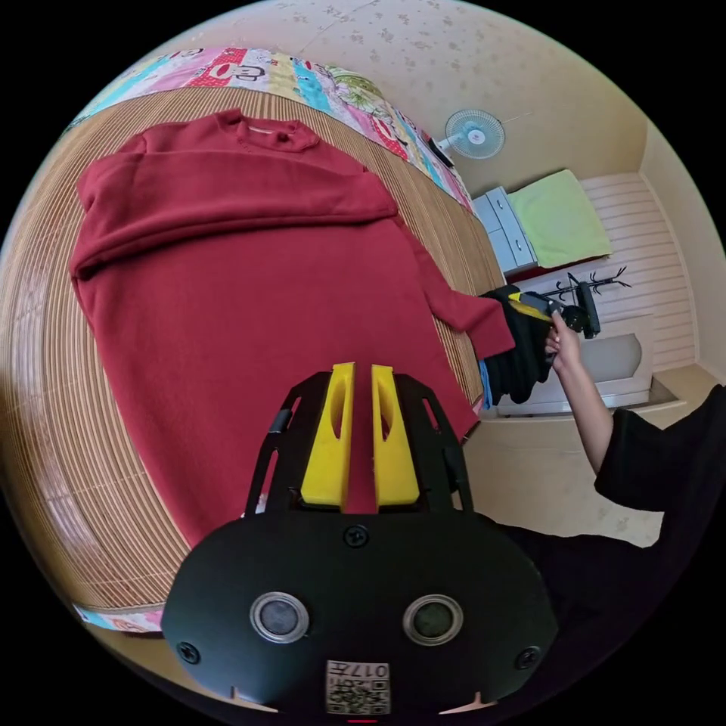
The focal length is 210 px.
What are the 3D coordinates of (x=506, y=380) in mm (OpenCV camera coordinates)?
(442, 36, 591)

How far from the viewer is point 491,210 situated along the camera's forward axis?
1764 millimetres

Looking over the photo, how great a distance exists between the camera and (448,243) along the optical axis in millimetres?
610

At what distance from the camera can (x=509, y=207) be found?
63.98 inches

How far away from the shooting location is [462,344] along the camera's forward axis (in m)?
0.499

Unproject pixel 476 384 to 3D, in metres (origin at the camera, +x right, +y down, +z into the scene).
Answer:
(0.294, 0.040, 0.528)

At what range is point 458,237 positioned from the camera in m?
0.701

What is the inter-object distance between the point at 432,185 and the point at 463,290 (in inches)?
20.91

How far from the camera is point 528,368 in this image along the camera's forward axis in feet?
1.747

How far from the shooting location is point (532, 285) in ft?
6.418

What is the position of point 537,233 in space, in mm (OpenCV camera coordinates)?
(1886, -1503, 1598)

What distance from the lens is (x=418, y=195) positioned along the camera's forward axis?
1.808 feet

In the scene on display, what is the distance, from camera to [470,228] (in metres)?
0.875
